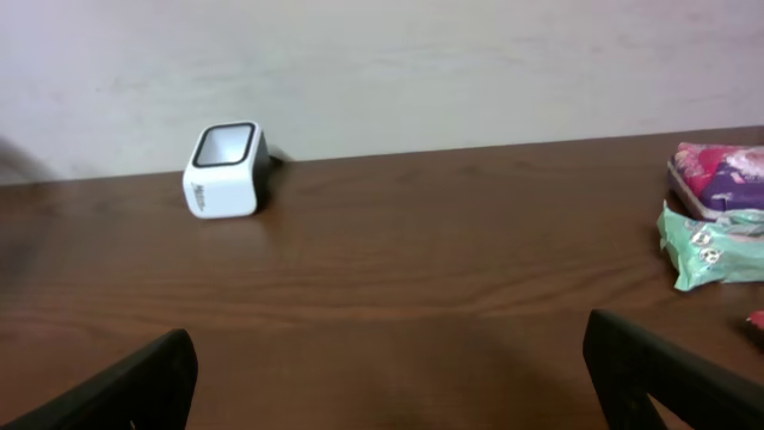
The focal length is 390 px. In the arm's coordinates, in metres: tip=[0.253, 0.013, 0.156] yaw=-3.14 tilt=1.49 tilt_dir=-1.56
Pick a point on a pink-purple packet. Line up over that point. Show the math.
Pink-purple packet: pixel (716, 173)
Spot straight below the gripper: below the picture
Gap right in the picture ≈ 0.313 m
Gap up in the picture ≈ 0.274 m
Picture right, in the arm's axes = (cos(yaw), sin(yaw)) = (cos(-3.14), sin(-3.14)) = (-1.000, -0.002)
Picture up, in the arm's axes = (-sin(yaw), cos(yaw)) = (0.002, -1.000)
Move = gap right × picture right + gap up × picture up = 0.313 × (-1.000, -0.002) + 0.274 × (0.002, -1.000) = (-0.312, -0.275) m
Target = tip + move = (0.253, 0.013) + (-0.312, -0.275) = (-0.059, -0.262) m
Length of the move = √((-0.312)² + (-0.275)²) = 0.416 m
Lined up before the move (within 0.02 m)? 0.416 ≥ 0.02, so no
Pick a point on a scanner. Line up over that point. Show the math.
Scanner: pixel (225, 170)
Spot straight below the gripper: below the picture
Gap right in the picture ≈ -0.194 m
Gap up in the picture ≈ 0.360 m
Picture right, in the arm's axes = (cos(yaw), sin(yaw)) = (cos(-3.14), sin(-3.14)) = (-1.000, -0.002)
Picture up, in the arm's axes = (-sin(yaw), cos(yaw)) = (0.002, -1.000)
Move = gap right × picture right + gap up × picture up = -0.194 × (-1.000, -0.002) + 0.360 × (0.002, -1.000) = (0.195, -0.360) m
Target = tip + move = (0.253, 0.013) + (0.195, -0.360) = (0.448, -0.347) m
Length of the move = √(0.195² + (-0.360)²) = 0.409 m
Lined up before the move (within 0.02 m)? 0.409 ≥ 0.02, so no
